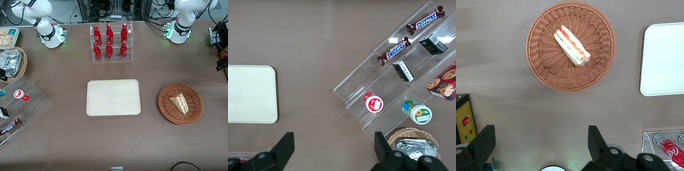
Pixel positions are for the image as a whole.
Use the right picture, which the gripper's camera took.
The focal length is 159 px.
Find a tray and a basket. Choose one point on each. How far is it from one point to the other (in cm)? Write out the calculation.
Tray: at (663, 58), depth: about 57.9 cm
Basket: at (545, 65), depth: about 57.2 cm
Offset across the image: about 43.7 cm
Depth offset = 57.9 - 57.2 = 0.7 cm
Distance = sqrt(offset across the image^2 + depth offset^2) = sqrt(43.7^2 + 0.7^2) = 43.7 cm
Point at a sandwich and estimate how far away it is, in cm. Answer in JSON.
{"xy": [572, 45], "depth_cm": 47.6}
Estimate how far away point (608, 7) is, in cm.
53.5
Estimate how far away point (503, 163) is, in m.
0.701
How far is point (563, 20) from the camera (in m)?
0.534
